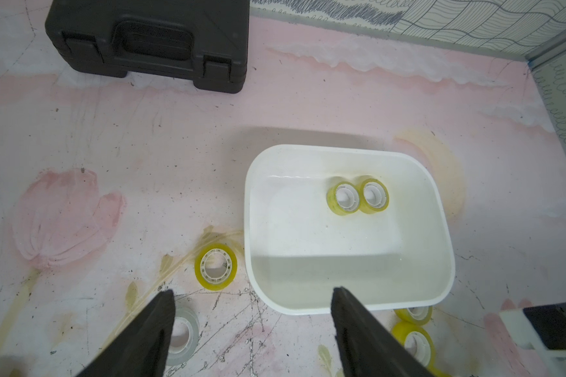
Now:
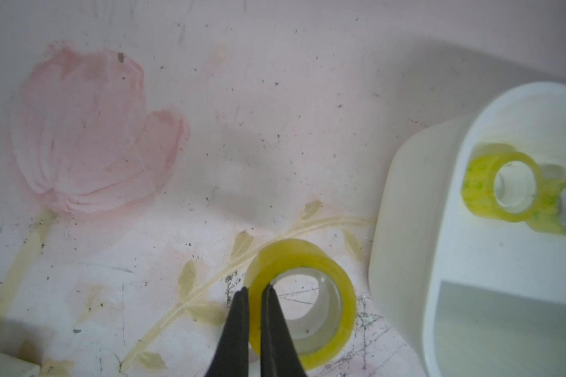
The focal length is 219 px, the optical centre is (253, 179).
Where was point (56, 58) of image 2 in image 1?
[43, 178]
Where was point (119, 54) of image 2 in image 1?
[81, 169]
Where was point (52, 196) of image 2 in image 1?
[38, 259]
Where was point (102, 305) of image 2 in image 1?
[71, 328]
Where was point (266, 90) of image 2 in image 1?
[170, 170]
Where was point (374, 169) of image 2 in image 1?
[241, 200]
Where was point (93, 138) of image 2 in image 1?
[66, 218]
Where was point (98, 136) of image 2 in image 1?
[69, 216]
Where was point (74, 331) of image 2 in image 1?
[51, 353]
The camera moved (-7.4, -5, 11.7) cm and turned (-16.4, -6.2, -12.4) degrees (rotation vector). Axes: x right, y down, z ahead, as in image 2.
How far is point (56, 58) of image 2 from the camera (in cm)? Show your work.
Match in image 1: (43, 178)
Lens distortion: small, but non-square pixels can throw off triangulation
Depth by eye: about 14.4 cm
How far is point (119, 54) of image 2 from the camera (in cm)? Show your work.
Match in image 1: (81, 169)
Lens distortion: small, but non-square pixels can throw off triangulation
Depth by eye: about 14.8 cm
